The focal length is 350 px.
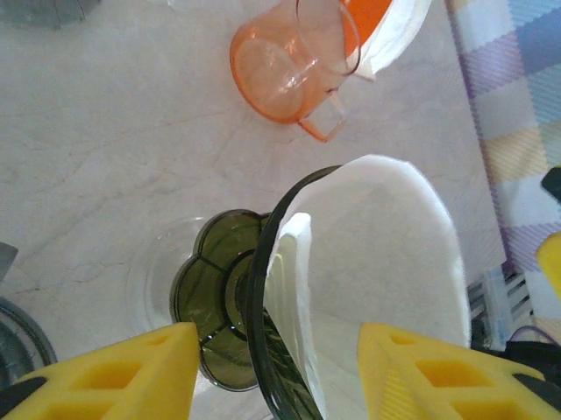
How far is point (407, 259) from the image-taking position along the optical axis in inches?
5.92

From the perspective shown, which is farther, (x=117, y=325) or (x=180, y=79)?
(x=180, y=79)

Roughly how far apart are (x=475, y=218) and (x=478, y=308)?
0.482ft

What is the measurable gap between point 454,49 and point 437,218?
0.622 meters

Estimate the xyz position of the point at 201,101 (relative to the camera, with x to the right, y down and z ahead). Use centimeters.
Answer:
(-6.4, -9.5, 29.6)

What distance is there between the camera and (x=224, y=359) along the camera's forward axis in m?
0.167

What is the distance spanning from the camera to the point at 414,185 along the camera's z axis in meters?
0.139

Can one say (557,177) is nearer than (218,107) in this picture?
Yes

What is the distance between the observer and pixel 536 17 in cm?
58.3

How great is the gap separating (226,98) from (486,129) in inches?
22.79

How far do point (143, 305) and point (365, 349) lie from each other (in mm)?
197

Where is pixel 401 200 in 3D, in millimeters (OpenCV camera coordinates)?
(52, -4, 143)

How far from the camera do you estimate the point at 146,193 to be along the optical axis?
0.257 meters

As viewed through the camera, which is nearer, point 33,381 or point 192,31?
point 33,381

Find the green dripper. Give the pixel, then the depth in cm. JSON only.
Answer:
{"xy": [210, 297], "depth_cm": 16.8}

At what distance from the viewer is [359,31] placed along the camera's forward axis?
0.407 metres

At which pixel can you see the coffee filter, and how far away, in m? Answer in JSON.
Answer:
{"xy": [377, 254], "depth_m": 0.151}

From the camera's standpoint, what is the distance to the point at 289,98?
33.3 cm

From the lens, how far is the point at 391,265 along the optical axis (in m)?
0.152
